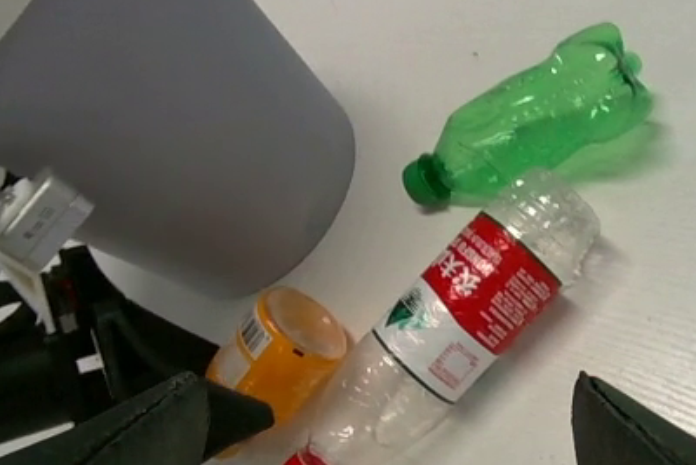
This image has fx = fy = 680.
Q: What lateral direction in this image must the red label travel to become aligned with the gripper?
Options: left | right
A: left
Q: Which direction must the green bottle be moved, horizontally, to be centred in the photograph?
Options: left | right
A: left
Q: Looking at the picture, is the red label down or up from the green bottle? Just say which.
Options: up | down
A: down
